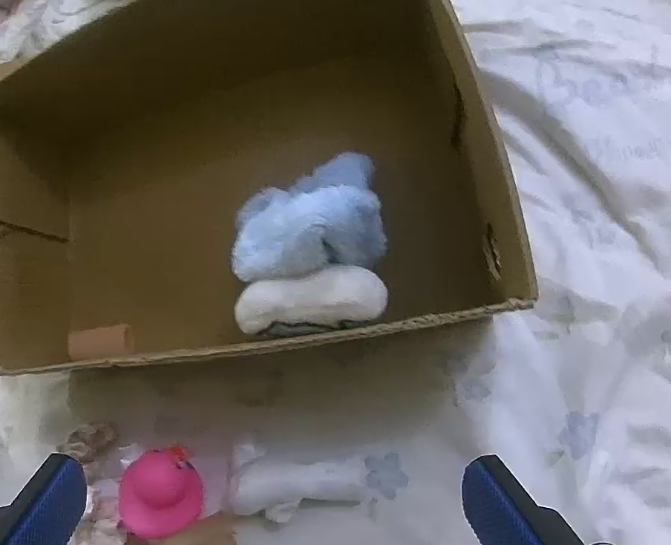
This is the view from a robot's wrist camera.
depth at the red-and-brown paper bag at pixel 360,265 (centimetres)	Not in frame.
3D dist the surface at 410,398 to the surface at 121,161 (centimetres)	25.3
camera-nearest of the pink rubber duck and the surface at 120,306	pink rubber duck
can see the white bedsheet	Yes.
